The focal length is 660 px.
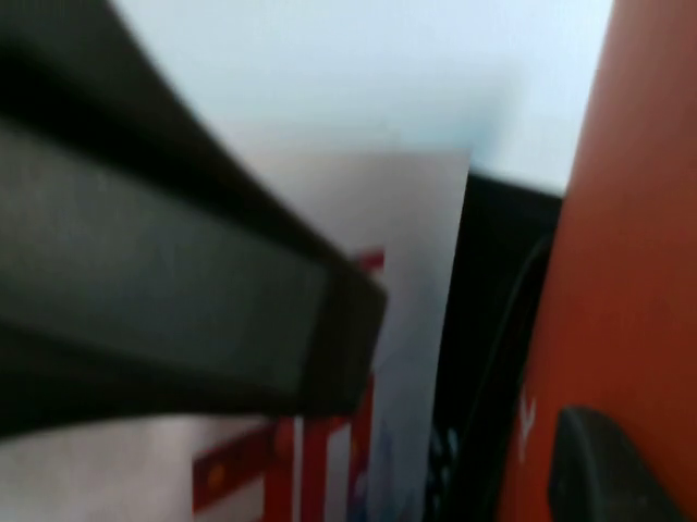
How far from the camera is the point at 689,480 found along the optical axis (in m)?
0.086

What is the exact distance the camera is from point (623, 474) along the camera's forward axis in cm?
8.7

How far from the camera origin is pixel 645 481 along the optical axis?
8.6 cm

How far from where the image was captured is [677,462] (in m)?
0.089

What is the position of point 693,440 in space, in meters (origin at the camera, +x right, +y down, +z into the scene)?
(0.045, 0.022, 0.085)

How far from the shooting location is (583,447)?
96mm

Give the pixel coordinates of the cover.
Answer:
(642, 218)

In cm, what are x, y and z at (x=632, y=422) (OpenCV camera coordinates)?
(4.4, 2.3, 10.0)

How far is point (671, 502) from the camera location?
0.081 m

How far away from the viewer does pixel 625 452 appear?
9.3cm

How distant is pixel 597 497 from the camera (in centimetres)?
8.2
